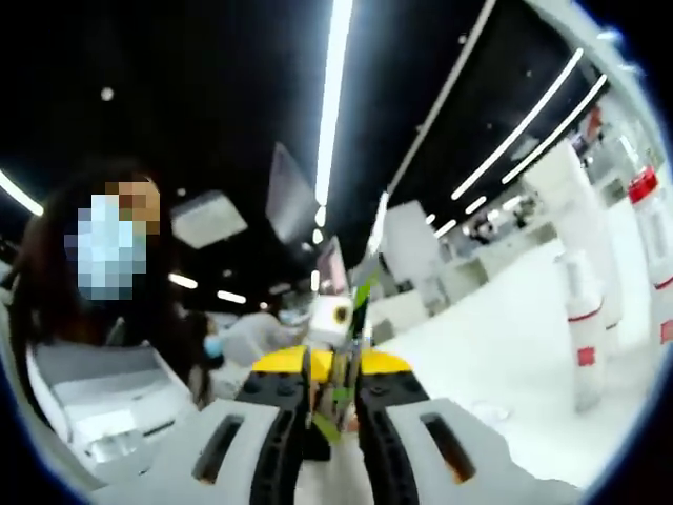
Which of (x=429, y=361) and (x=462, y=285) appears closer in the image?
(x=429, y=361)

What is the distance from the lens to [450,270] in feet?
10.198

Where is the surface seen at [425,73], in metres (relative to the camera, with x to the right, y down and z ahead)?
(1.048, -2.047, 1.780)

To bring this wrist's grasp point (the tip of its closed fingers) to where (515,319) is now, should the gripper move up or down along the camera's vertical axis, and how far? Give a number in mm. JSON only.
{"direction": "down", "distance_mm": 61}

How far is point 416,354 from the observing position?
1.338 feet

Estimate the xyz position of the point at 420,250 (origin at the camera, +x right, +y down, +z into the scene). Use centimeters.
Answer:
(175.6, -3.4, 431.6)

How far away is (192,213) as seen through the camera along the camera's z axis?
2.385 m

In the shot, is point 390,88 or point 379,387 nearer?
point 379,387

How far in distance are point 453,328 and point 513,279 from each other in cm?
30.0

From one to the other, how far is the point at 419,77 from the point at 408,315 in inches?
103.44

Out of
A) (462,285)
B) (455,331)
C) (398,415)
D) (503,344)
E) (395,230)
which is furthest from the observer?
(395,230)

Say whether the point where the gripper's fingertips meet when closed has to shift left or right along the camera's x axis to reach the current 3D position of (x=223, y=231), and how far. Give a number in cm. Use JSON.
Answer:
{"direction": "left", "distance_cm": 157.1}

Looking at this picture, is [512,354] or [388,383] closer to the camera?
[388,383]

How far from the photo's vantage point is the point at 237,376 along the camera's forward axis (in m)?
0.869

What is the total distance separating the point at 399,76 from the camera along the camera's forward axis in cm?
183.8

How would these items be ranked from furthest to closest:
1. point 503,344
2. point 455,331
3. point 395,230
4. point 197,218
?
point 395,230 → point 197,218 → point 455,331 → point 503,344

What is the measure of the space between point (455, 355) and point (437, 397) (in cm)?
12.1

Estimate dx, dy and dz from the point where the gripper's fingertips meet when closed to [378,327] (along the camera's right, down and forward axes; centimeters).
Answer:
(39.5, 62.9, 180.9)

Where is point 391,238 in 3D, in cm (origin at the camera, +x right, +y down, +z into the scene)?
(121.3, -29.7, 456.2)

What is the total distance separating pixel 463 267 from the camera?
288.8 centimetres

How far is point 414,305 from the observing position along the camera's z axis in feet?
6.639

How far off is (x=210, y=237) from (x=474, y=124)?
4506mm

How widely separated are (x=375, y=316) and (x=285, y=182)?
4.964 feet

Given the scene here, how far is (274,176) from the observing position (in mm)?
1031

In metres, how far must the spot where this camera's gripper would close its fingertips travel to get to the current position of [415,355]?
0.356

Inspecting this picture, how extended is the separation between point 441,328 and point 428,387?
289mm

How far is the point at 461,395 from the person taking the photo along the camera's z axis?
0.187 meters
